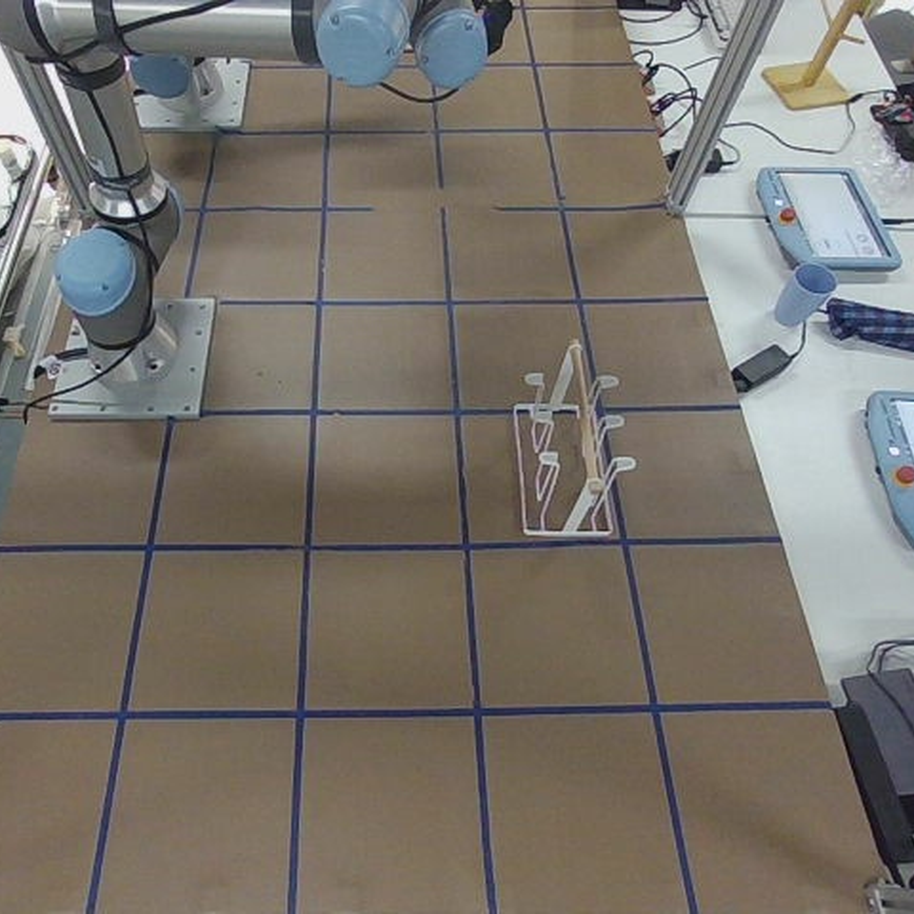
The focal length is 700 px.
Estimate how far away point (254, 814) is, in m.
0.89
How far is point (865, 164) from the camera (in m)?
1.58
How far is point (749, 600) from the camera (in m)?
1.01
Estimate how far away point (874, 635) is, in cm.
106.5
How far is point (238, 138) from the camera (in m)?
1.53
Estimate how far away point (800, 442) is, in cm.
123.1
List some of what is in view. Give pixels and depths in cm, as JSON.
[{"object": "white wire cup rack", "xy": [566, 482], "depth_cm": 111.5}, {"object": "aluminium frame post", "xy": [737, 67], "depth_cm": 114.1}, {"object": "blue cup on desk", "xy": [806, 286], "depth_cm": 129.5}, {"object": "wooden stand", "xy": [806, 84], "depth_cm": 171.9}, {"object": "black power adapter", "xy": [745, 374], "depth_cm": 127.9}, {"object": "blue plaid cloth", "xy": [848, 318], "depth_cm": 133.2}]
